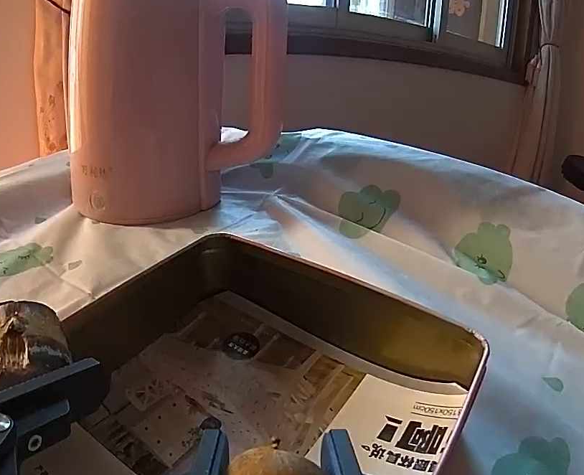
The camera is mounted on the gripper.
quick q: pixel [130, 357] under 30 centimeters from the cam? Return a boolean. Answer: true
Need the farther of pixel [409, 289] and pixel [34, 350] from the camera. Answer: pixel [409, 289]
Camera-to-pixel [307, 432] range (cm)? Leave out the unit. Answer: 17.2
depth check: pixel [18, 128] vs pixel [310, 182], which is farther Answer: pixel [18, 128]
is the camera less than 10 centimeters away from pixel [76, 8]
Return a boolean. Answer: false
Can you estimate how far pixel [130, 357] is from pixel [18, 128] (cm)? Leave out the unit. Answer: 89.2
